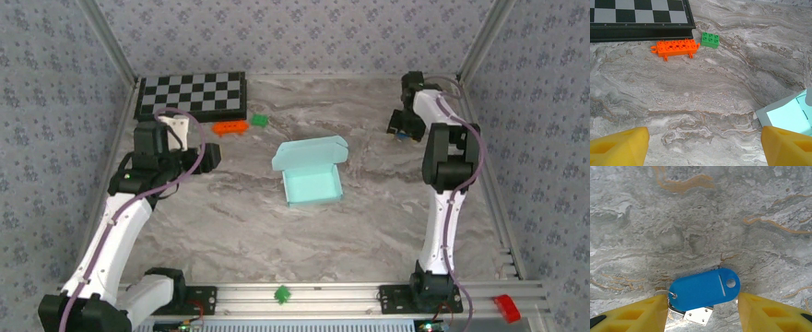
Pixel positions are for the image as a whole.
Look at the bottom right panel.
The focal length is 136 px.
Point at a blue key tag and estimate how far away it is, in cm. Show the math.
Pixel: (704, 289)
Endpoints: (668, 298), (739, 281)
Span in pixels = √((739 − 668)² + (298 − 281)²) = 73 px
Actual span ≈ 5.1 cm
Depth = focal length × actual span ÷ span in pixels = 136 × 5.1 ÷ 73 = 9.5 cm
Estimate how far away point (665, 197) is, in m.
0.082
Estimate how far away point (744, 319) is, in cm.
8.3
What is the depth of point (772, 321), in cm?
5.8
